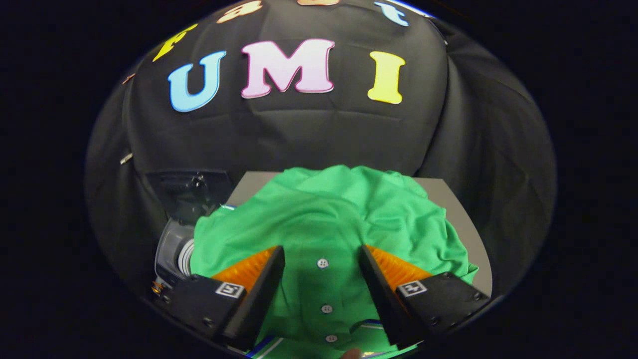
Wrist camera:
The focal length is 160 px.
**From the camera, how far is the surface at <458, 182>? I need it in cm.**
56.4

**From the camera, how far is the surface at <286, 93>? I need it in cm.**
51.8

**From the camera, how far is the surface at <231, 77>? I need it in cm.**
41.6

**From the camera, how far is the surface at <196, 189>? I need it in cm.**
30.3

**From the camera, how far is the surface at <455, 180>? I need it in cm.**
57.6

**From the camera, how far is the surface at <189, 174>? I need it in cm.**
27.7

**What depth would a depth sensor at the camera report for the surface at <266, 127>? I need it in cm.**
59.5

